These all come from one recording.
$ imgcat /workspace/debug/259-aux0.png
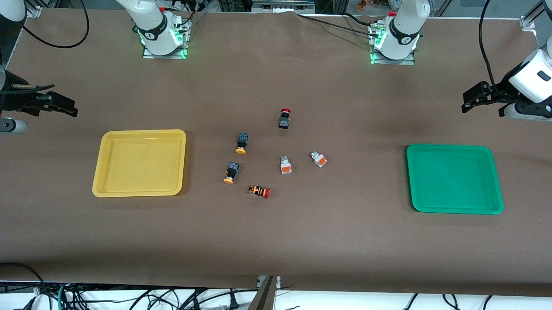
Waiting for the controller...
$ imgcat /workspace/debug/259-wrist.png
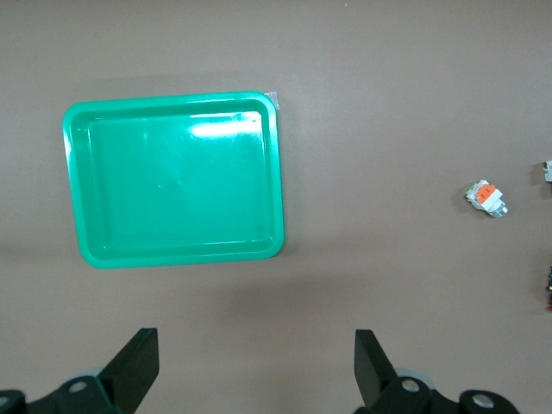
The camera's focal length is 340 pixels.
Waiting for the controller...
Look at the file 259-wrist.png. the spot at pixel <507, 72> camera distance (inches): 21.1
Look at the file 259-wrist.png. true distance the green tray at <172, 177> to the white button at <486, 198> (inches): 20.1
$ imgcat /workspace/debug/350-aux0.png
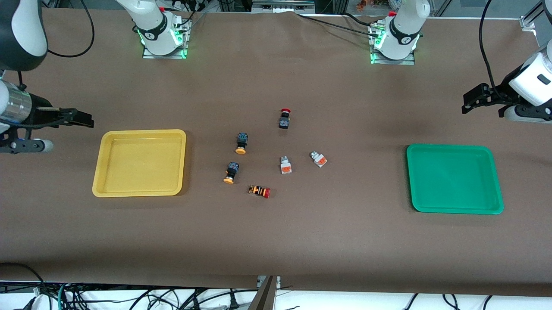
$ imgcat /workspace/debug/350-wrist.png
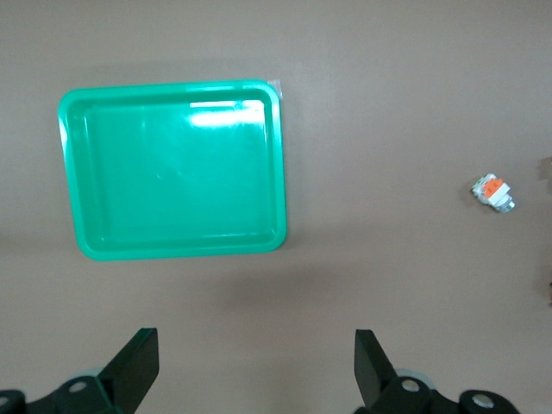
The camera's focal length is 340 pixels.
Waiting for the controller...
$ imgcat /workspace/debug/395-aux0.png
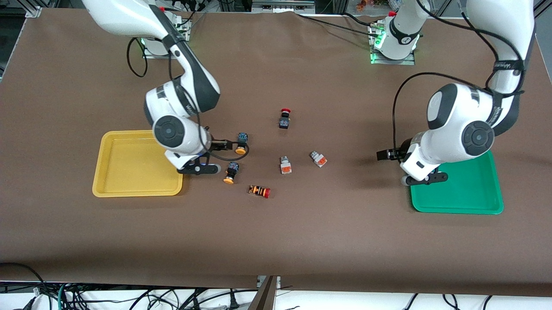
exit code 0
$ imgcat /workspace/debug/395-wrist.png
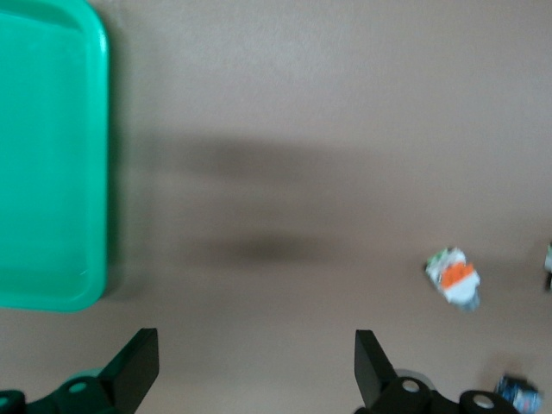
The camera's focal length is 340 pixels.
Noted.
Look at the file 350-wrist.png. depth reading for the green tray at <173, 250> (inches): 20.8
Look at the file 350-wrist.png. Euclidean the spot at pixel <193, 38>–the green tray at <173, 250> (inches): 13.0
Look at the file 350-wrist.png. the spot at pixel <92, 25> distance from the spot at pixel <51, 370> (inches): 23.0
